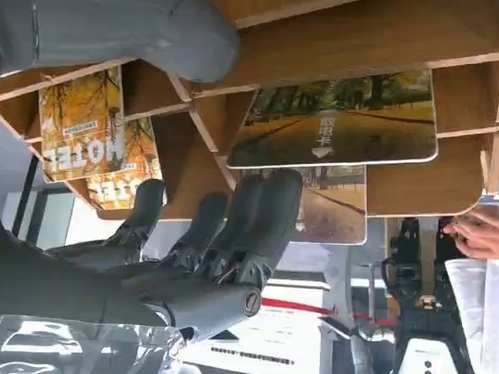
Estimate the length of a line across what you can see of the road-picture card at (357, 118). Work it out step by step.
Actual size ~ 5.2 cm
Edges: (243, 126), (434, 114)
Apparent size = sqrt((434 - 243)**2 + (126 - 114)**2) = 191 px
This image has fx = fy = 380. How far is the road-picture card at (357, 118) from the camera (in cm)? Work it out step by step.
Depth = focal length * actual size / apparent size = 380 * 5.2 / 191 = 10.3 cm
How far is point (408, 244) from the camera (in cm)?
190.4
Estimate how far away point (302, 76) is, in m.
0.122
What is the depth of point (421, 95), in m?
0.102
